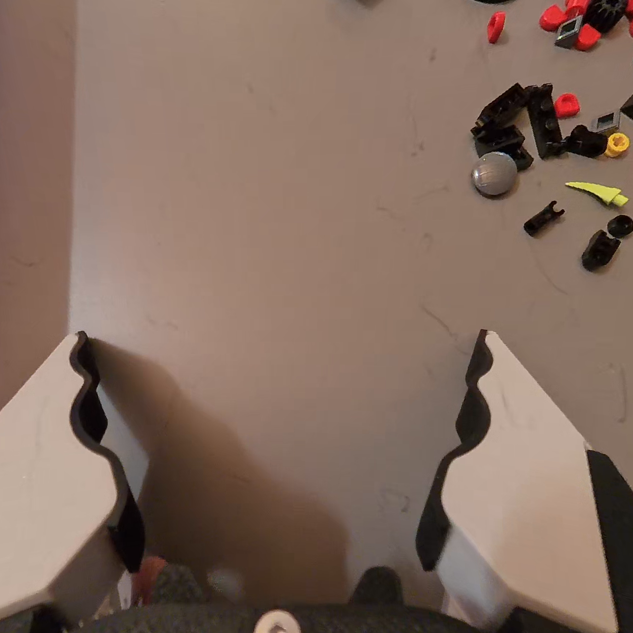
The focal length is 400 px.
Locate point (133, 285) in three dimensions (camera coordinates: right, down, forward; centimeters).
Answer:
(-6.8, -1.0, 14.4)

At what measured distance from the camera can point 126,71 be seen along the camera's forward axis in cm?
16.7

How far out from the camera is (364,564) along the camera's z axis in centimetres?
12.4

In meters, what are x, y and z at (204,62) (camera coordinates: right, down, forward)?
(-0.047, -0.100, 0.171)

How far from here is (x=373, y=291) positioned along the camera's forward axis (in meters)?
0.15

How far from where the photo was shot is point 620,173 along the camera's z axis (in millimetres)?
171

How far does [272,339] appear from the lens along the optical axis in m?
0.14

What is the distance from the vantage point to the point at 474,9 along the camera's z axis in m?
0.19

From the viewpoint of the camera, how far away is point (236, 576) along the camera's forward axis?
11.9cm

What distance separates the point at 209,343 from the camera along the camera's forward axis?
0.14 metres

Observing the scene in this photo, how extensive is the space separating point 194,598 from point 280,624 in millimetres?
14

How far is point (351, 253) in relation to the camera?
6.06 inches

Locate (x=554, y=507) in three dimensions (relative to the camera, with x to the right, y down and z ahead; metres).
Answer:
(0.042, 0.035, 0.071)
